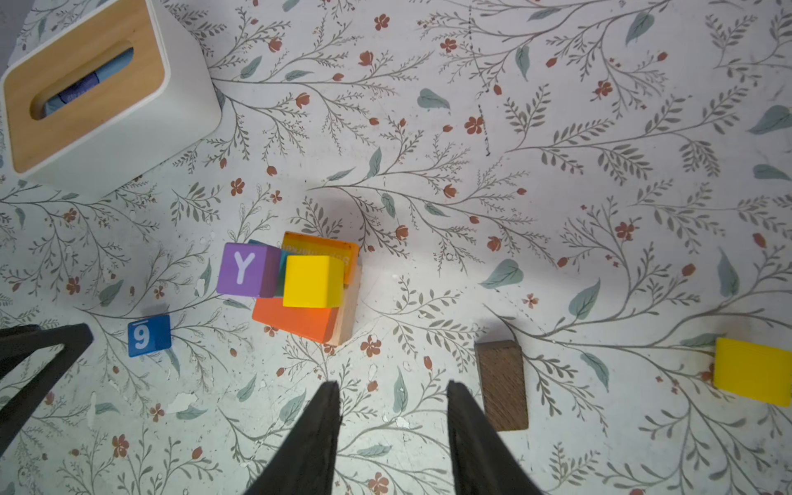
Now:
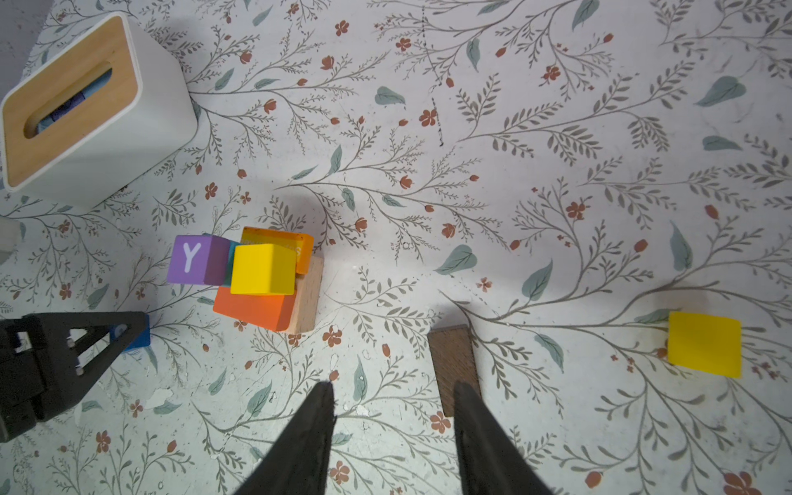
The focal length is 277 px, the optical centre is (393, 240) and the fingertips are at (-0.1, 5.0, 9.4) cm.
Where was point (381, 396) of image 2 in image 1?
[423, 409]
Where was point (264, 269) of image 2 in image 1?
[320, 283]
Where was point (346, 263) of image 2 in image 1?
[386, 272]
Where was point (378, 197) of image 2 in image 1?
[420, 205]
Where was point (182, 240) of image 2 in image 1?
[233, 249]
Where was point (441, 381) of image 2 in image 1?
[488, 397]
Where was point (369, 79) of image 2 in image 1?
[411, 80]
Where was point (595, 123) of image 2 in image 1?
[647, 143]
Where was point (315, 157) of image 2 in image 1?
[352, 159]
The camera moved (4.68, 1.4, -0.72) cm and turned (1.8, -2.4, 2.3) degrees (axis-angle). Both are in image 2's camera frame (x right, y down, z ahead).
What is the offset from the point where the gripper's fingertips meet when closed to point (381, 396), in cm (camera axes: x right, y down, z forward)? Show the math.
Match in image 1: (423, 409)
Lens distortion: small
Corrected for the turn = (423, 409) rotated by (-1.8, 2.4, -2.3) degrees = (443, 421)
Shift in x = 443 - 381 = 62 px
Pixels from centre = 443 - 393 = 50 px
Depth = (focal length * move right - pixels from centre * move ahead) / shift = (277 * 4.68 - 50 * (-0.72)) / 62 = (1296.36 - (-36)) / 62 = 1332.36 / 62 = 21.5 cm
Right of the camera ~ -0.9 cm
Down from the camera ~ 11.3 cm
From the fingertips = (right, down, depth) - fingertips = (-0.9, 11.3, 21.5) - (-0.1, 5.0, 9.4) = (-0.8, 6.3, 12.1) cm
Between the fingers? no
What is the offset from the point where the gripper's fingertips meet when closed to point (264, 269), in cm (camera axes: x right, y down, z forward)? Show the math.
Match in image 1: (320, 283)
Lens distortion: small
Corrected for the turn = (320, 283) rotated by (-1.8, 2.4, -2.3) degrees = (334, 294)
Shift in x = 334 - 264 = 70 px
Pixels from centre = 334 - 393 = -59 px
Depth = (focal length * move right - pixels from centre * move ahead) / shift = (277 * 4.68 - (-59) * (-0.72)) / 70 = (1296.36 - 42.48) / 70 = 1253.88 / 70 = 17.9 cm
Right of the camera = (x - centre x) * depth / focal length = (264 - 393) * 17.9 / 277 = -8.3 cm
Down from the camera = (y - centre y) * depth / focal length = (269 - 240) * 17.9 / 277 = 1.9 cm
From the fingertips = (right, down, depth) - fingertips = (-8.3, 1.9, 17.9) - (-0.1, 5.0, 9.4) = (-8.2, -3.1, 8.5) cm
Between the fingers? no
